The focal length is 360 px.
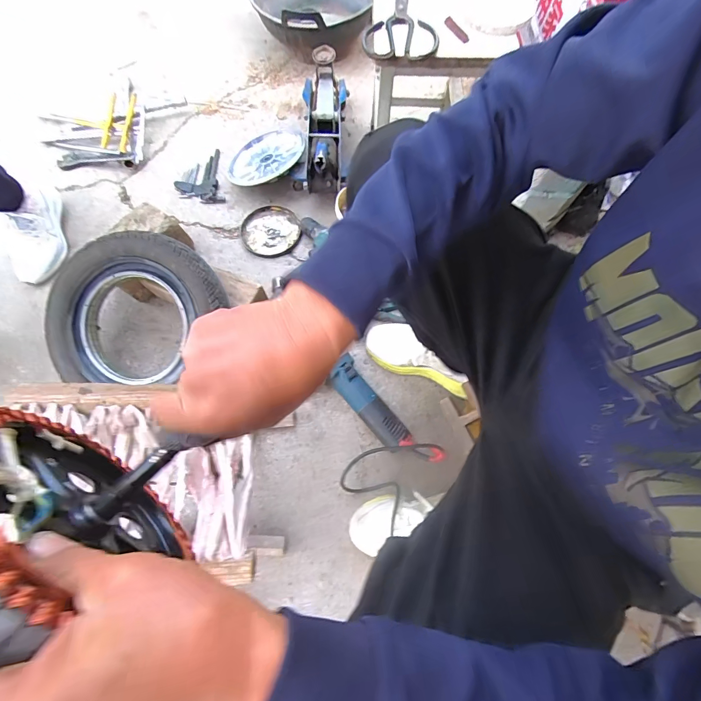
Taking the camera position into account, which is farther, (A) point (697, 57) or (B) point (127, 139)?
(B) point (127, 139)

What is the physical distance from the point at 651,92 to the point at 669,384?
0.566 ft

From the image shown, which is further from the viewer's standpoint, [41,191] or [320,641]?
[41,191]

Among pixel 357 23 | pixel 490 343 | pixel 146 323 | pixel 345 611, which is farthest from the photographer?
pixel 357 23

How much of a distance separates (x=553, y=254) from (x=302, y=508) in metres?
0.581

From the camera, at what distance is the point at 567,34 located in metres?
0.231

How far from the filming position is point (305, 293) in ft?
0.785

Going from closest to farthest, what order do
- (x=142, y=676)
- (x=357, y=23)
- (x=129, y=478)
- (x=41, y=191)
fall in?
(x=142, y=676) → (x=129, y=478) → (x=41, y=191) → (x=357, y=23)

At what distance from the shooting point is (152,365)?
778mm

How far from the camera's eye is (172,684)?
150 mm

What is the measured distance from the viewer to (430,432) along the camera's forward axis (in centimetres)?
72.3

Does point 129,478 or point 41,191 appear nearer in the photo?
point 129,478

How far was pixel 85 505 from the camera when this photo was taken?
23.4 cm

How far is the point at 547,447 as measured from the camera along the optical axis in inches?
14.09

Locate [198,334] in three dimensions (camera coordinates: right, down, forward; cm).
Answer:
(-10.0, -1.0, 23.6)

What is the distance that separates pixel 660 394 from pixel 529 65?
0.777 ft

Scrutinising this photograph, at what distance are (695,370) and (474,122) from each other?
0.218 meters

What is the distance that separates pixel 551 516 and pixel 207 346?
35.0 cm

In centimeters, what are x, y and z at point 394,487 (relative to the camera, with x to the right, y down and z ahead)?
(8.3, 25.7, 67.3)

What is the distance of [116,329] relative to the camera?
0.790 m

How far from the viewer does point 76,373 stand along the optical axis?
0.703 meters

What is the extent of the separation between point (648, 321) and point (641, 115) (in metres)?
0.119

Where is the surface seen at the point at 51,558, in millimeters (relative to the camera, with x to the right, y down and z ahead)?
(-148, 103, 178)
